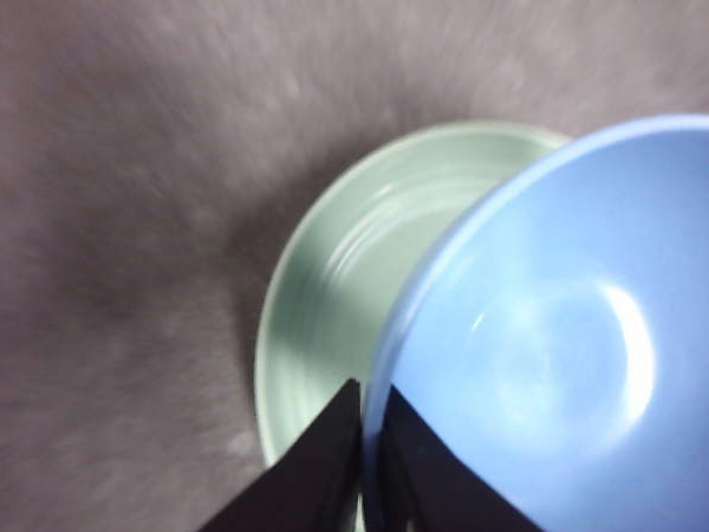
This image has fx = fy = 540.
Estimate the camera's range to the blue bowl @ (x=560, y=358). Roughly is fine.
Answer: Approximately 163mm.
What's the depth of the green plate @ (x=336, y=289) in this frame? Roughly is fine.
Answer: Roughly 216mm from the viewpoint.
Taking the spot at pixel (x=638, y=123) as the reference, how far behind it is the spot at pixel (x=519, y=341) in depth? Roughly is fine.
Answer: Just about 48mm.
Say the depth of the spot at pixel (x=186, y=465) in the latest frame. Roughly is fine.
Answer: Close to 198mm.
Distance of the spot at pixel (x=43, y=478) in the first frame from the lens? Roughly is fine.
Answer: Looks like 187mm.
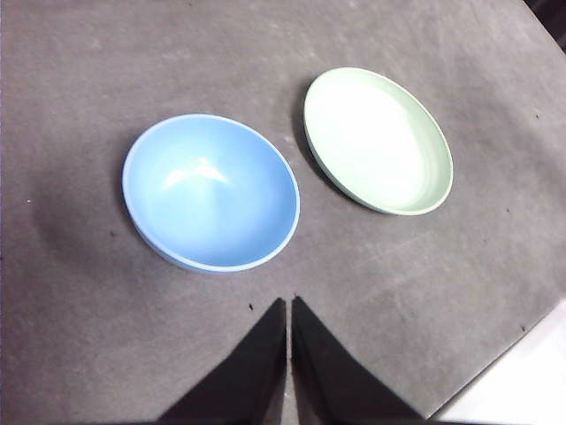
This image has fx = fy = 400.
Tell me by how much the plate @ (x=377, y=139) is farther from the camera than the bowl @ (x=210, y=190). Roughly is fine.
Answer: The plate @ (x=377, y=139) is 134mm farther back.
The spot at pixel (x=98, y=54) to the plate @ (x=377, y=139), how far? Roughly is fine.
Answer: approx 315mm
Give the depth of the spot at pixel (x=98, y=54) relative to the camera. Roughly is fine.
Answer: About 383mm from the camera.
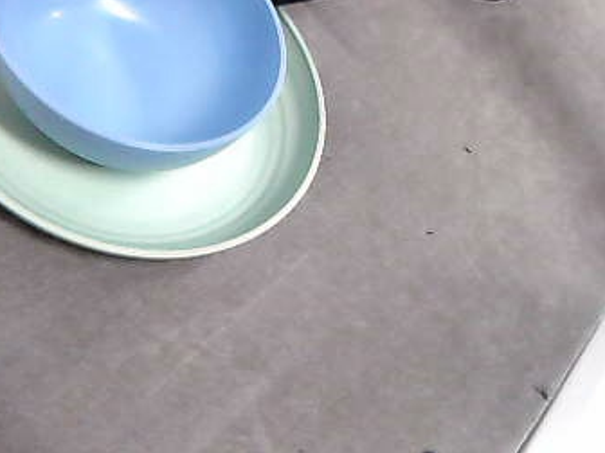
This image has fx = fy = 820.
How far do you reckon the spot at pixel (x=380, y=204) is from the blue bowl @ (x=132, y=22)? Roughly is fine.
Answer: 168mm or so.
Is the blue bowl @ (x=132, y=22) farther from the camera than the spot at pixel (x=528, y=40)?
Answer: no
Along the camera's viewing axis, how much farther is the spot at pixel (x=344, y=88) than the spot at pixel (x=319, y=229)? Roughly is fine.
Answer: Estimated 69mm.
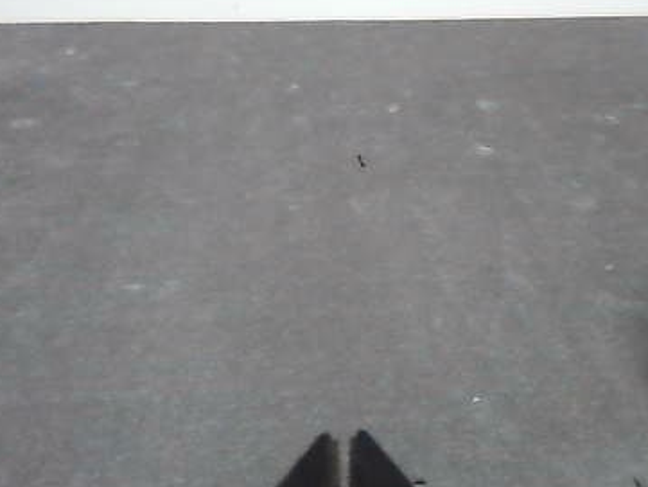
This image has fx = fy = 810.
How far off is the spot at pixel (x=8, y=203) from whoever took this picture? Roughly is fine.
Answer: The depth is 432mm.
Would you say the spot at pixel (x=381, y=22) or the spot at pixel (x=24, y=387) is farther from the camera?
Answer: It would be the spot at pixel (x=381, y=22).
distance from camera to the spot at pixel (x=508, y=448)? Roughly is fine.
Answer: Depth: 282mm.
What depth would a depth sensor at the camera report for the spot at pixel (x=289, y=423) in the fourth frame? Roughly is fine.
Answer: About 293mm from the camera.
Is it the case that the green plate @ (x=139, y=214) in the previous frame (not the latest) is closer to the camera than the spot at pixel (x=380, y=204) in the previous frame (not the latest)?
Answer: yes
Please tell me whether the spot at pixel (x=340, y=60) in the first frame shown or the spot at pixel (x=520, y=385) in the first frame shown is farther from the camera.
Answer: The spot at pixel (x=340, y=60) in the first frame shown, it's more distant.
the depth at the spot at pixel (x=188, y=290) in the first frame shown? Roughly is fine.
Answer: Estimated at 210mm.
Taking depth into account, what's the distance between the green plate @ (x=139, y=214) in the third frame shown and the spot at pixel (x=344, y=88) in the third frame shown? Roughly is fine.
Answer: About 176mm apart.
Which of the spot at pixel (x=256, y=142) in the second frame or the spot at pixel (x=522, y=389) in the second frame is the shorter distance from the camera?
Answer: That would be the spot at pixel (x=256, y=142) in the second frame.
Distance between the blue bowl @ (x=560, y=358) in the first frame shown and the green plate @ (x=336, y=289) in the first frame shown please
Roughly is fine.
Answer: Just about 90mm.
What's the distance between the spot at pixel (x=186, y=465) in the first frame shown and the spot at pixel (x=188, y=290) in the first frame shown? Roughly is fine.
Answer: approx 64mm
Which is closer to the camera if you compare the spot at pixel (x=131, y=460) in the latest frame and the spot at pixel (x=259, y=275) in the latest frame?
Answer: the spot at pixel (x=131, y=460) in the latest frame
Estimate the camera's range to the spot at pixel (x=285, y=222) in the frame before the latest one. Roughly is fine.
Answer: It's roughly 428mm from the lens.
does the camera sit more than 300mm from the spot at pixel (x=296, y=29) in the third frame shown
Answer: yes
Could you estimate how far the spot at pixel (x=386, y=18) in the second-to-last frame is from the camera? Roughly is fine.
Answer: Approximately 559mm.
